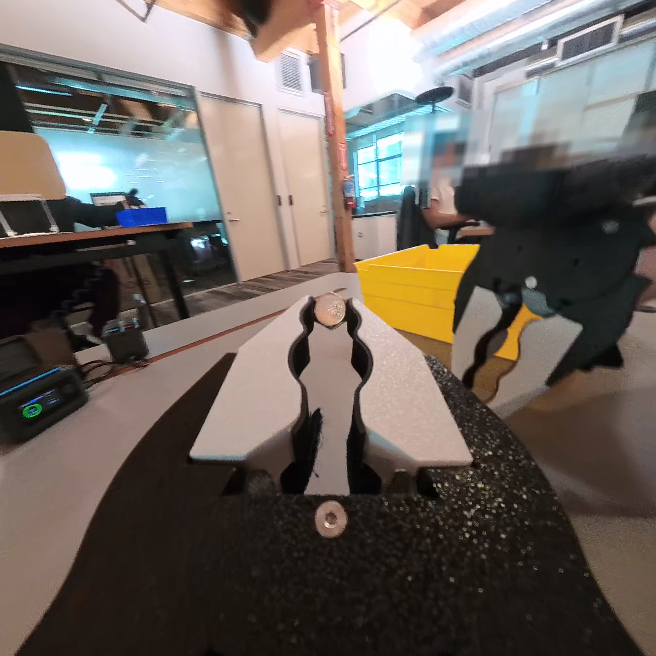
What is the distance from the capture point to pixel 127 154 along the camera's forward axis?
305.8 cm

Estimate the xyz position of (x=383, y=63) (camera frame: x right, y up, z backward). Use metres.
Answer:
(0.802, 3.796, -3.953)

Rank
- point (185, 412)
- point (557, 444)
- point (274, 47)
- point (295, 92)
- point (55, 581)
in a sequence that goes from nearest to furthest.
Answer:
point (185, 412)
point (55, 581)
point (557, 444)
point (274, 47)
point (295, 92)

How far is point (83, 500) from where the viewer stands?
0.207 metres

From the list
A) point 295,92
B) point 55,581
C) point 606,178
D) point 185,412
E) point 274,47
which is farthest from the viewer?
point 295,92

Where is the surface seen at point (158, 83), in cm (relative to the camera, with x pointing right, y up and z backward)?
(-192.9, 277.8, -312.3)

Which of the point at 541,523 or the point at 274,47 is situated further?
the point at 274,47

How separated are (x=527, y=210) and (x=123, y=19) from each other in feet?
15.057

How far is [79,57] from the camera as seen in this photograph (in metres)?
2.602

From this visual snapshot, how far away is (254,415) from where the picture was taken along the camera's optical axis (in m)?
0.073

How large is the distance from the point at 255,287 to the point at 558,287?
3917mm

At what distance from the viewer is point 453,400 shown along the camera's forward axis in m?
0.078

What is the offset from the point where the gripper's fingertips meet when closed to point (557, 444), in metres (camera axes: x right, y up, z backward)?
(0.175, -0.104, -0.058)

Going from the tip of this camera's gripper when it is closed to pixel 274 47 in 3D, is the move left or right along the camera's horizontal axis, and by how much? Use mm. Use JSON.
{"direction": "left", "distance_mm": 685}

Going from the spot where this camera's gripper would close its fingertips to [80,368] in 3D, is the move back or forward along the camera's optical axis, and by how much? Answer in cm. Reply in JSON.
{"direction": "forward", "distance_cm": 27.2}

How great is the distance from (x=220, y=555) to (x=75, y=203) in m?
2.110

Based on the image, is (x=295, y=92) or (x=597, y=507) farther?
(x=295, y=92)

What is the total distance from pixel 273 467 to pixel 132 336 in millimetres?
455

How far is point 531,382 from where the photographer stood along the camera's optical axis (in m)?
0.175

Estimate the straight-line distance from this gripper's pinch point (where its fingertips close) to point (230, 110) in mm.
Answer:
4800

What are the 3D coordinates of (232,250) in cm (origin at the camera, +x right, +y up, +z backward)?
(-140.4, 114.2, -406.0)

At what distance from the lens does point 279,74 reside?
403.7 centimetres

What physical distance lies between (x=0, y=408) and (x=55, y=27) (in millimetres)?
4135

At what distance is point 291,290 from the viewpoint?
74.6 centimetres

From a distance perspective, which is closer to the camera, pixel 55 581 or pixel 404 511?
pixel 404 511

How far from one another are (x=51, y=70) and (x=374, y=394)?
4.333 metres

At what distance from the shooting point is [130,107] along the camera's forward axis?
3.012 meters
